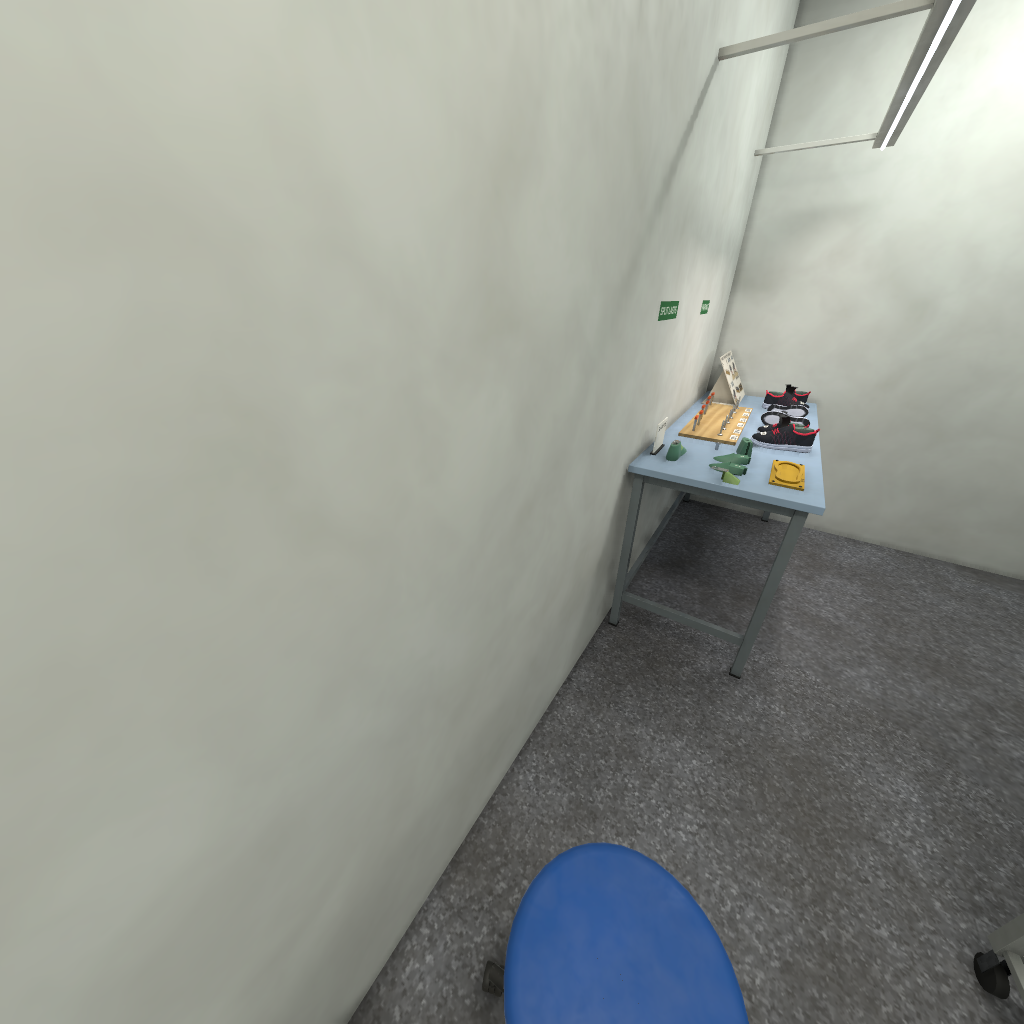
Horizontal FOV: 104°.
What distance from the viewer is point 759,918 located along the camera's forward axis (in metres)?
1.012

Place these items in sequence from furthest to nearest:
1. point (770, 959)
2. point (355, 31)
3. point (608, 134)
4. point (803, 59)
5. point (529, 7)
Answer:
point (803, 59)
point (770, 959)
point (608, 134)
point (529, 7)
point (355, 31)

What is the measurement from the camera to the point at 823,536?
2637 millimetres

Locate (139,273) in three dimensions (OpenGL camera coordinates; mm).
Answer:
(-268, 172, -287)

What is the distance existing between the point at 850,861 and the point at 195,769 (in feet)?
5.325

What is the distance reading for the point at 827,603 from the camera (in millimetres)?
2059

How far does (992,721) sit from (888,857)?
2.772 feet

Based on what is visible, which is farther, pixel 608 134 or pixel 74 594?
pixel 608 134

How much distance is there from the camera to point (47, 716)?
12.21 inches

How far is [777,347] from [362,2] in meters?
2.775

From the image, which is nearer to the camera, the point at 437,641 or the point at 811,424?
the point at 437,641

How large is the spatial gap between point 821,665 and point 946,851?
65.7 centimetres

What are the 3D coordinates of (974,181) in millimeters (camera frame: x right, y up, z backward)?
(2104, 1503, -1810)

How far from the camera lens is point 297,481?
430mm

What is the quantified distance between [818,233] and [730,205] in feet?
2.426

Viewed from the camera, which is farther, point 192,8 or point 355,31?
point 355,31

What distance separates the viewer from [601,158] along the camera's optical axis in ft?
2.534

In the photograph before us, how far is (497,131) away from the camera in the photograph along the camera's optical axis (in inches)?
20.97

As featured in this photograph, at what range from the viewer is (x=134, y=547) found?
1.073ft

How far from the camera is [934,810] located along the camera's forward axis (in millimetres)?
1230

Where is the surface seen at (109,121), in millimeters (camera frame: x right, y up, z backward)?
(-259, 252, -257)

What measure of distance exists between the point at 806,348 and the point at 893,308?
387 mm

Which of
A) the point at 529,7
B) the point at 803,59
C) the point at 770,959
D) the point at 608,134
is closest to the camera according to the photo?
the point at 529,7
